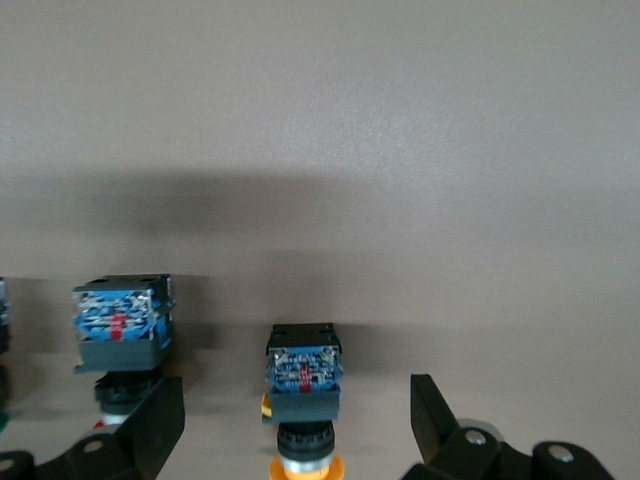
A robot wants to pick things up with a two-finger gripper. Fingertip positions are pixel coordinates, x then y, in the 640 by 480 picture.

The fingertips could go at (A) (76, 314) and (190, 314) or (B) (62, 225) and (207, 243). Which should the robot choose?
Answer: A

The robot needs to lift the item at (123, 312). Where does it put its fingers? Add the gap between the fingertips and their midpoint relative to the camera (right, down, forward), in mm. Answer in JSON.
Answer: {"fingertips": [[97, 234], [172, 387]], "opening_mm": 88, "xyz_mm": [-95, 37, 197]}

